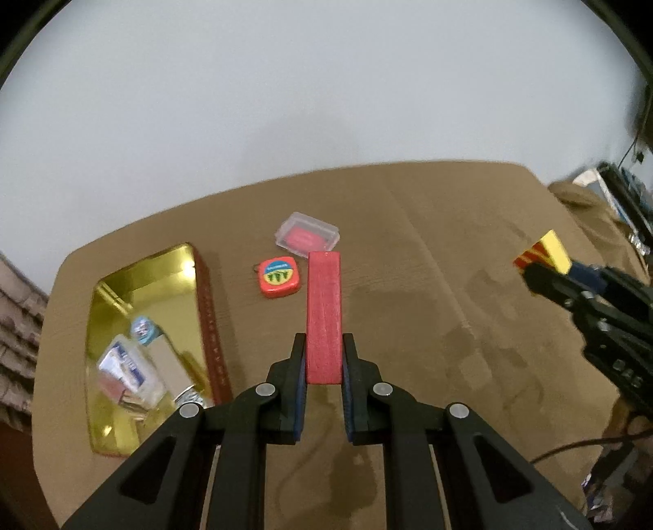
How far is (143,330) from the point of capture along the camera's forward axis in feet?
0.79

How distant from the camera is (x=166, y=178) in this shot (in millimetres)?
363

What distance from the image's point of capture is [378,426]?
0.07m

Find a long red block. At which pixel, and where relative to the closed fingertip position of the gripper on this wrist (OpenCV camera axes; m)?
(323, 314), offset (0.000, -0.016, -0.020)

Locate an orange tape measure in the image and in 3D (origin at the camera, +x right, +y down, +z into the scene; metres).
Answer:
(280, 277), at (-0.050, 0.006, 0.283)

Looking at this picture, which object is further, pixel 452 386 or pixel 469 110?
pixel 469 110

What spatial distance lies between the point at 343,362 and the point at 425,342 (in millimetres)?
211

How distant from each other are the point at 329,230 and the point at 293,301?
0.11m

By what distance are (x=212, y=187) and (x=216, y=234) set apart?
0.12m

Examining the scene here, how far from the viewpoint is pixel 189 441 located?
0.05 m

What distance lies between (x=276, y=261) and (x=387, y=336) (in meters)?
0.16

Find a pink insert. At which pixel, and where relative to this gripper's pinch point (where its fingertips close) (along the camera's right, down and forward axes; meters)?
[307, 235], offset (-0.021, -0.082, 0.189)

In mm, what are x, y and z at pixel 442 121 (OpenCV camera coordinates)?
(208, -266, 345)

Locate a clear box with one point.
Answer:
(129, 373)

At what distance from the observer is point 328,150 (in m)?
0.40

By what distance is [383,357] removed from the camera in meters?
0.27

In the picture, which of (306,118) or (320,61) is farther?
(306,118)

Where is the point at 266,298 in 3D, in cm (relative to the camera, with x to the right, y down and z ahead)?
(-7.1, 3.1, 30.2)

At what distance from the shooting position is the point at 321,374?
97 mm

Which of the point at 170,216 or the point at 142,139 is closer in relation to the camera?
the point at 142,139

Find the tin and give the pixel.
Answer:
[108, 412]

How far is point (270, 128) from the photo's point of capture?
1.154ft
